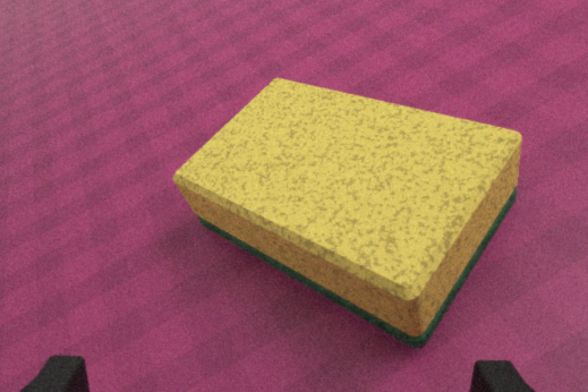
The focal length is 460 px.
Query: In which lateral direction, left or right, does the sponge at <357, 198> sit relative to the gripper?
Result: Pretty sure it's right.
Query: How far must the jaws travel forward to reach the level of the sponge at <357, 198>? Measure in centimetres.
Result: About 4 cm, forward only.
